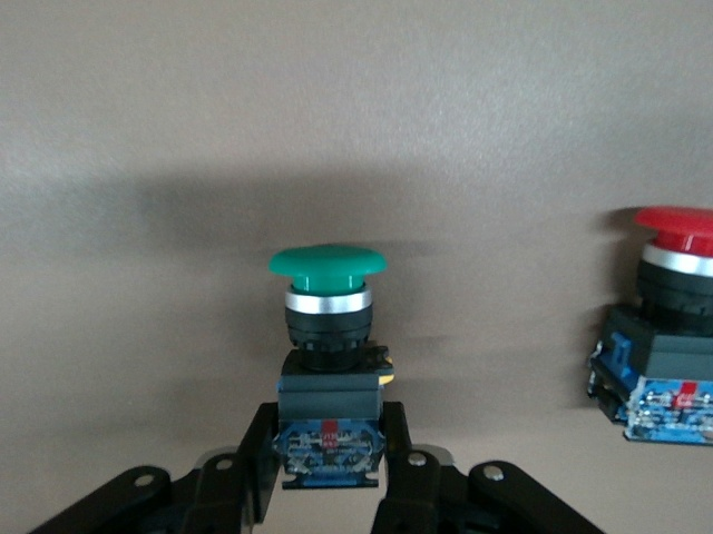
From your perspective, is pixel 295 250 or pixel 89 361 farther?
pixel 89 361

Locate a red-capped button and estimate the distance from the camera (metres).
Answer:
(668, 323), 0.139 metres

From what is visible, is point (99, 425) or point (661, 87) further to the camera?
point (99, 425)

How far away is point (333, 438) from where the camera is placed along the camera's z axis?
0.459 ft

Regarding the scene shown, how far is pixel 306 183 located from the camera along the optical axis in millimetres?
152

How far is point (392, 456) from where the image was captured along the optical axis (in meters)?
0.12

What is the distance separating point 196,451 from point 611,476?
6.78 inches

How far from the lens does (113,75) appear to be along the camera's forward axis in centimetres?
14.5

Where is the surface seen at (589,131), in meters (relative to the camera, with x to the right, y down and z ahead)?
(0.079, -0.047, 0.147)

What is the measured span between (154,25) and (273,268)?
0.09 metres

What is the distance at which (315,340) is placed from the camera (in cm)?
13.7

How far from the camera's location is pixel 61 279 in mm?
162

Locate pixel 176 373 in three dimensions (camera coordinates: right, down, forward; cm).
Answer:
(-7.2, 4.1, 17.0)

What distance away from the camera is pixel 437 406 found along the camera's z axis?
17.1cm

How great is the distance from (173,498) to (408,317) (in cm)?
9.4

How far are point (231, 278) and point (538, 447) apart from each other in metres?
0.14

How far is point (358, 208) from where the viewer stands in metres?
0.15
